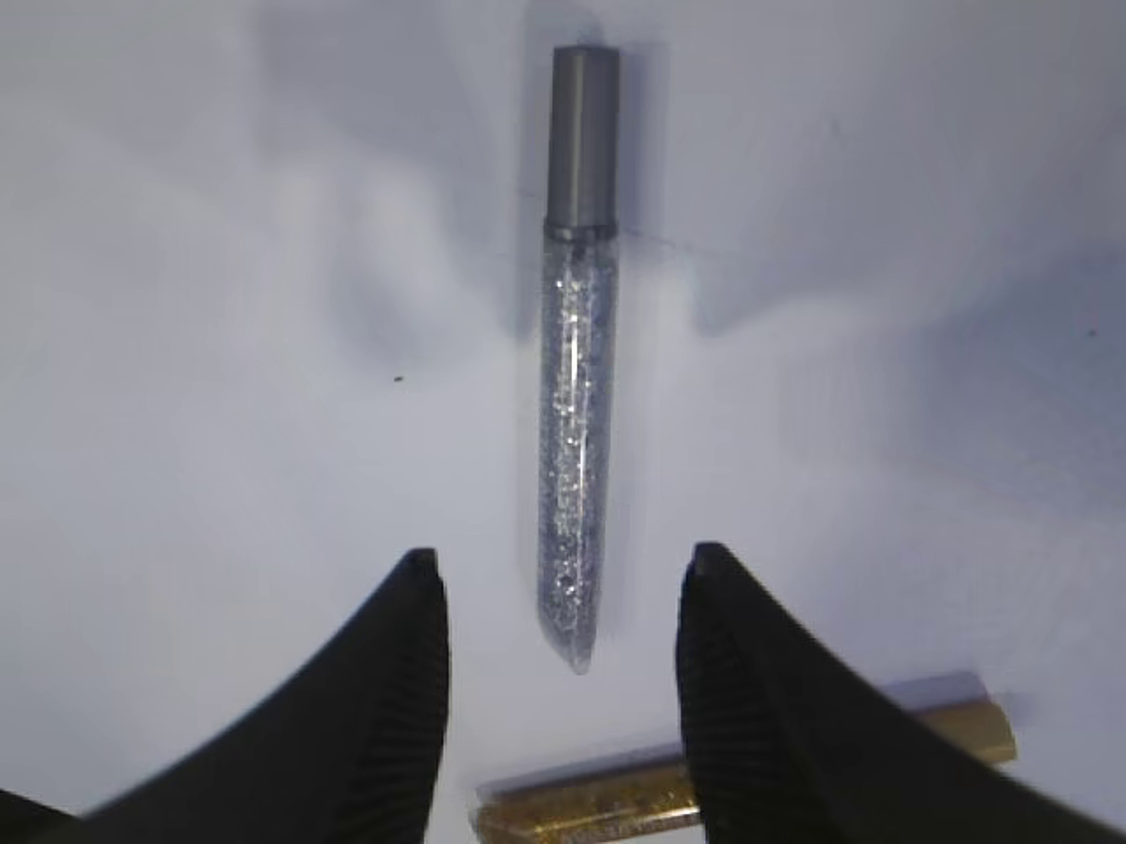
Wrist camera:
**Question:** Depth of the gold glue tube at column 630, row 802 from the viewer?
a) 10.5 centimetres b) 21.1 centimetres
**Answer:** b

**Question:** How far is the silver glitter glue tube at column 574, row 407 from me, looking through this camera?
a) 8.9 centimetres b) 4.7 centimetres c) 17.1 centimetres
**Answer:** c

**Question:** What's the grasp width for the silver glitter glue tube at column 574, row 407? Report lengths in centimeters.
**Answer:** 1.4 centimetres

